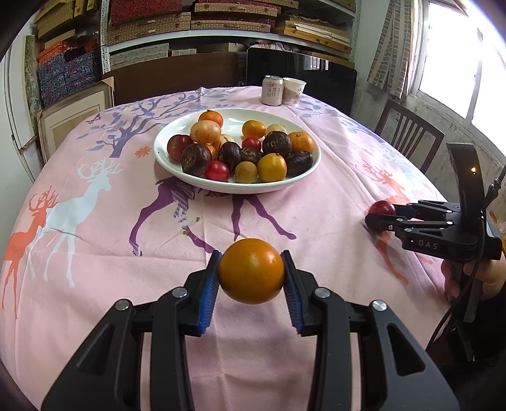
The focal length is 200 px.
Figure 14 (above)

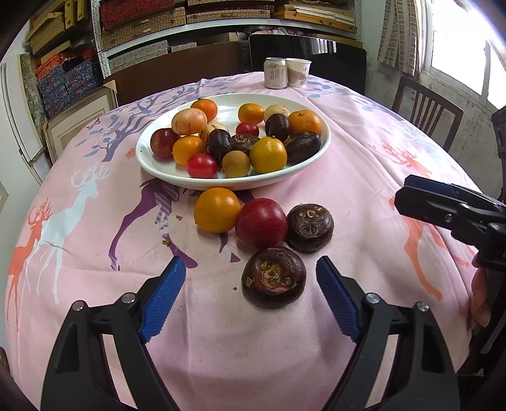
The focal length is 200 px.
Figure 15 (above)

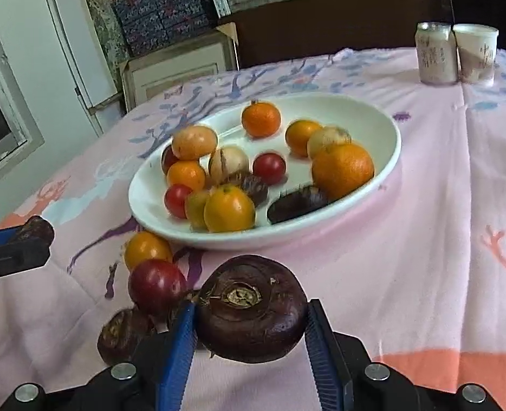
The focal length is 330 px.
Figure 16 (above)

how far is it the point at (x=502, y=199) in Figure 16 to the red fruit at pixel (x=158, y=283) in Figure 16 0.252 meters.
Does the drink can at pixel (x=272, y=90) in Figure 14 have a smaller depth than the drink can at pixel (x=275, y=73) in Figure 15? No.
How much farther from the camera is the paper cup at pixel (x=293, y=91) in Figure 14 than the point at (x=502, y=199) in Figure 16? 0.298 meters.
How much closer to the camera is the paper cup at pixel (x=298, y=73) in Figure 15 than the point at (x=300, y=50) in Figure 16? 0.778 meters.
